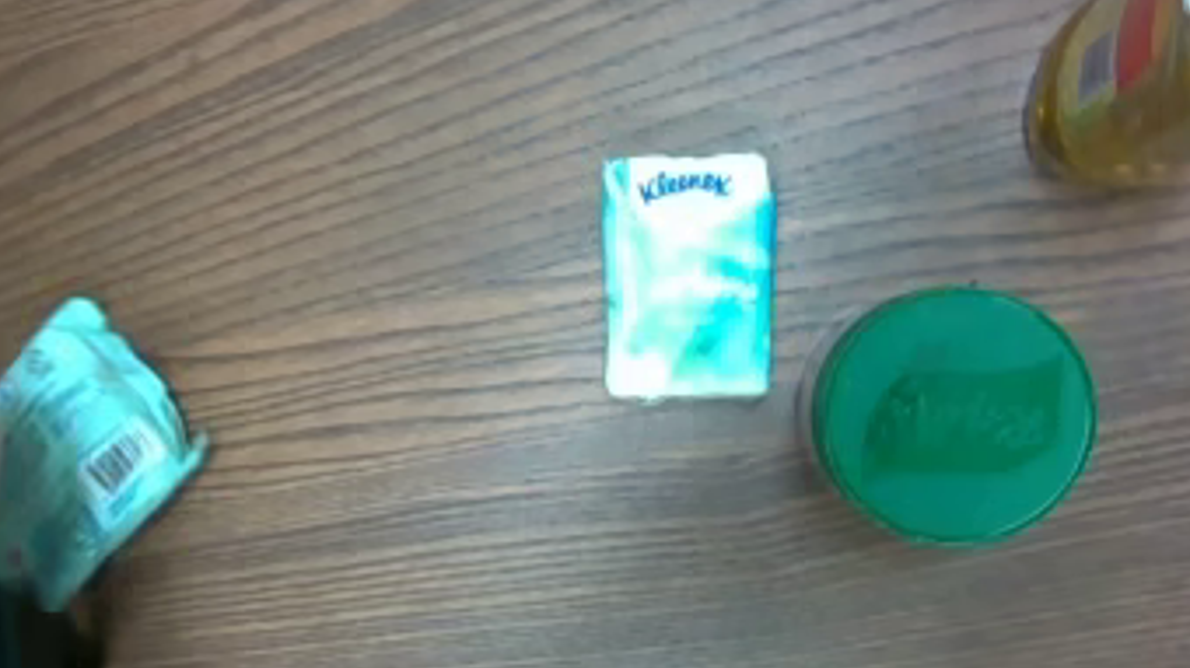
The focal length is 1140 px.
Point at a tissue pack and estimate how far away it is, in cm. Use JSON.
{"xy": [691, 274], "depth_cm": 34.9}
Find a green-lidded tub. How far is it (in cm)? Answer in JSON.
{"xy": [950, 417], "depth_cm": 28.3}
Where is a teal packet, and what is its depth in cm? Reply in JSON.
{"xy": [85, 452], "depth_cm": 40.8}
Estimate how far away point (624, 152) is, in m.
0.38
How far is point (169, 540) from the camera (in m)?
0.42
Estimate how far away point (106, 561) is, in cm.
43.0
